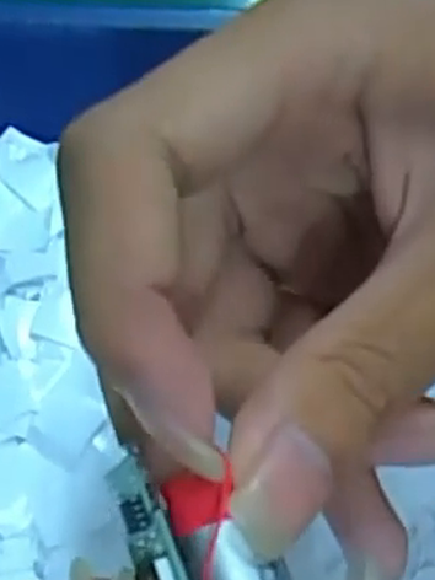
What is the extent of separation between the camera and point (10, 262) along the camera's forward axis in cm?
26.6

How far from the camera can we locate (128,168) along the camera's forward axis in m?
0.131

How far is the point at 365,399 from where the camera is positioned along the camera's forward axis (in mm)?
141

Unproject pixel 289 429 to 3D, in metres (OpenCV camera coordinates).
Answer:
(0.010, 0.020, 0.135)

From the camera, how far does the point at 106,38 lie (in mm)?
287

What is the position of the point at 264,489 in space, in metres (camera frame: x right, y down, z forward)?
(0.007, 0.028, 0.130)

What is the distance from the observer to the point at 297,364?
141 millimetres

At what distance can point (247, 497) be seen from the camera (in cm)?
12.9

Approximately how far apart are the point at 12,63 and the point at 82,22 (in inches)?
0.99

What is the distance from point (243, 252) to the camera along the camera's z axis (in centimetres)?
17.9

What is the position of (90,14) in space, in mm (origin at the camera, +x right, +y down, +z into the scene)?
(-39, -82, 285)

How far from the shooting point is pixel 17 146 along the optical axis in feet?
0.961

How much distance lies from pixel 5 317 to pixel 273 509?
0.449ft

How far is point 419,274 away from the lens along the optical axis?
0.488ft

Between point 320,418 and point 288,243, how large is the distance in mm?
48
